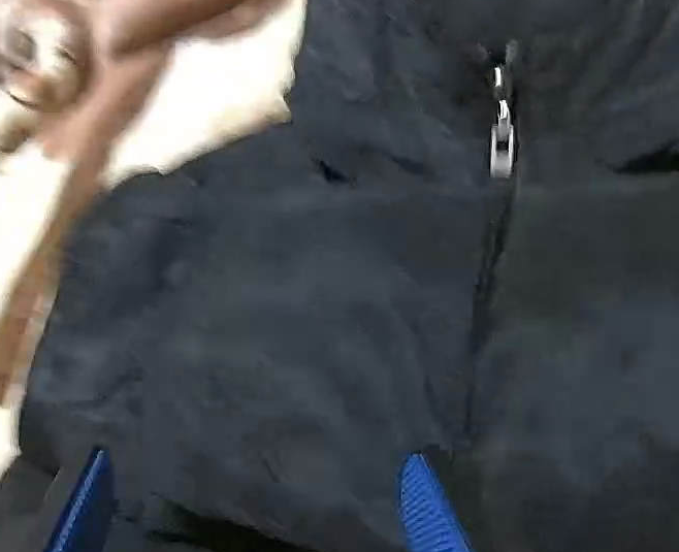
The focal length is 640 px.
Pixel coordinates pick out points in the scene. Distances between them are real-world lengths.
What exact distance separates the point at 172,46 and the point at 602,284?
48.6cm

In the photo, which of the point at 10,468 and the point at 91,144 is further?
the point at 91,144

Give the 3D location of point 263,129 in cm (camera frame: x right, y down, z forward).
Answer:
(-4.0, -8.0, 33.6)

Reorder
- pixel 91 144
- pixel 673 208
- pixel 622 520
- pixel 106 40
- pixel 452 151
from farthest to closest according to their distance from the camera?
pixel 106 40 → pixel 91 144 → pixel 452 151 → pixel 673 208 → pixel 622 520

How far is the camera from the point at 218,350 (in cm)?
23.3

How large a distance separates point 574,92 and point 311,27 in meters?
0.164

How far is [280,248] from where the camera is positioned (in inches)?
9.49

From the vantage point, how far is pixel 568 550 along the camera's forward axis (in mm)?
128

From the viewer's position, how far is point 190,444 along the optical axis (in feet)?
0.725

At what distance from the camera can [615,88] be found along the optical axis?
9.08 inches

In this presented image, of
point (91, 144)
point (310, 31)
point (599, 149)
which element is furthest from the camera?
point (91, 144)

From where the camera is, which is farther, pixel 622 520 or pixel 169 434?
pixel 169 434

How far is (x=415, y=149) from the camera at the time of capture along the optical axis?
0.275m

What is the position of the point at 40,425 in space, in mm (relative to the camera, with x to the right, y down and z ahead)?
(-147, 74, 282)

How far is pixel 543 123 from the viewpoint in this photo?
24.8 centimetres

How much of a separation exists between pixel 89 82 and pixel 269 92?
0.276 meters

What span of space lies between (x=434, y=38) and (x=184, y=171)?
0.140 meters

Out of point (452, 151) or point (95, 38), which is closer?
point (452, 151)

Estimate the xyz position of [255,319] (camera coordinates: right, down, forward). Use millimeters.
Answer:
(-31, 16, 229)

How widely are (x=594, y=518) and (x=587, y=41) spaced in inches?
7.67

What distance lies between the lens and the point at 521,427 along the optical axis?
14.2 cm

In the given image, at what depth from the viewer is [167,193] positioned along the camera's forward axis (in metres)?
0.291

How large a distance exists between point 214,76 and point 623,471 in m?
0.414
